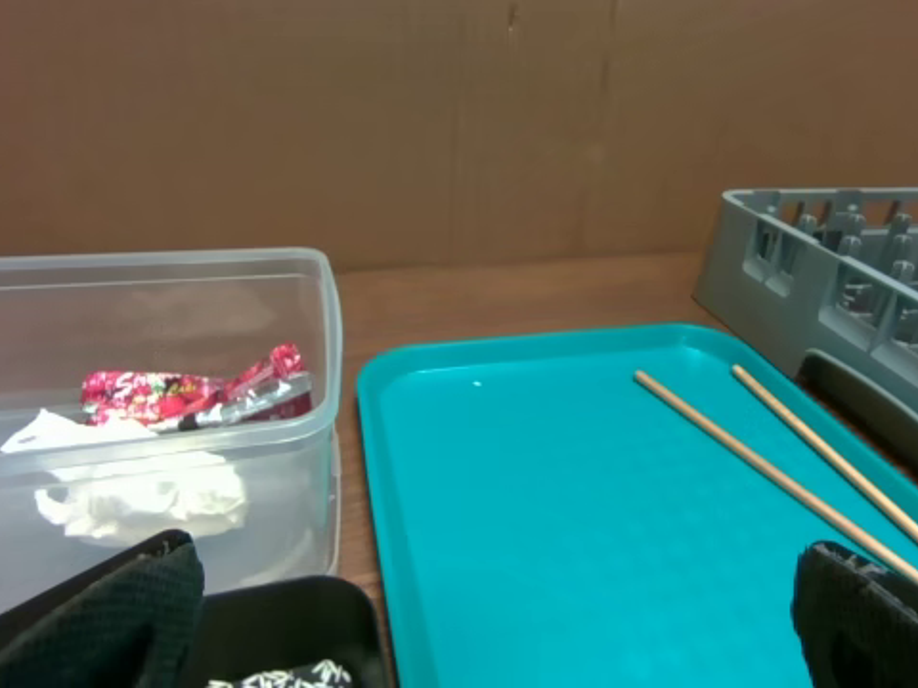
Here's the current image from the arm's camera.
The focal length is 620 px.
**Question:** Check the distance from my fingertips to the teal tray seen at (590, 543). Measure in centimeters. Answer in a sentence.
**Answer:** Right now, the teal tray is 24.0 centimetres from the gripper tips.

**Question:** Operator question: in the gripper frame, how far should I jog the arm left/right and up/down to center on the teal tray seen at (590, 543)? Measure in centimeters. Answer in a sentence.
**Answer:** The alignment correction needed for the teal tray seen at (590, 543) in the end effector's frame is 4.6 centimetres to the right and 16.1 centimetres down.

